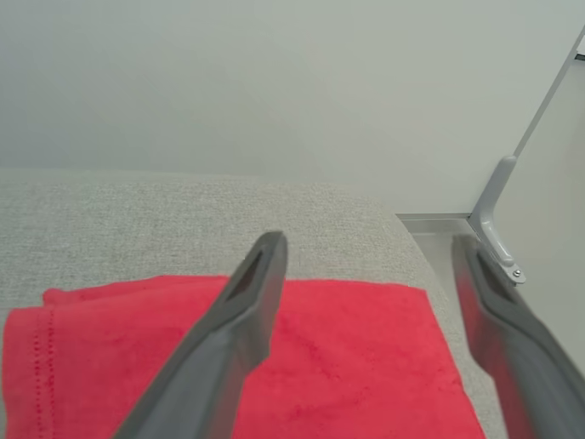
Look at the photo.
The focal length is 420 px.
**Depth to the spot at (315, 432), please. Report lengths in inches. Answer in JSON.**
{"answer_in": 6.9}

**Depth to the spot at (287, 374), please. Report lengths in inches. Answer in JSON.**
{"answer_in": 7.5}

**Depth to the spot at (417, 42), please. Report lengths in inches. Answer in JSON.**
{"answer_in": 25.4}

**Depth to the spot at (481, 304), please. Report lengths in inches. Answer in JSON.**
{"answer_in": 3.1}

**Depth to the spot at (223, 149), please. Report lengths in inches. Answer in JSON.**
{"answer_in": 27.8}

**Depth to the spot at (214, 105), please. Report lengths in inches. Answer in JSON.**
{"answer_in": 25.7}

